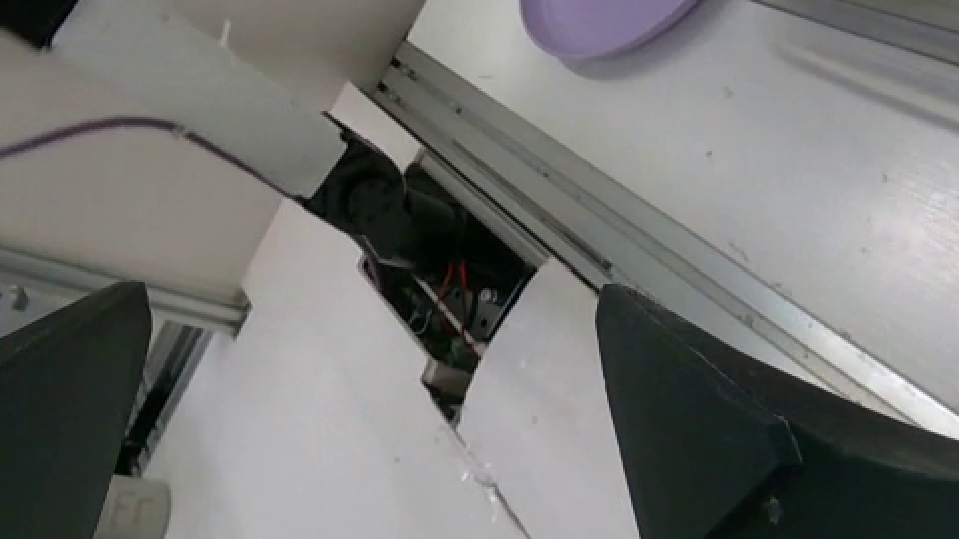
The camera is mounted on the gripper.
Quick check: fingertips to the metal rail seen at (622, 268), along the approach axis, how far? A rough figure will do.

0.22 meters

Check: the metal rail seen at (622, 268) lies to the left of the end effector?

no

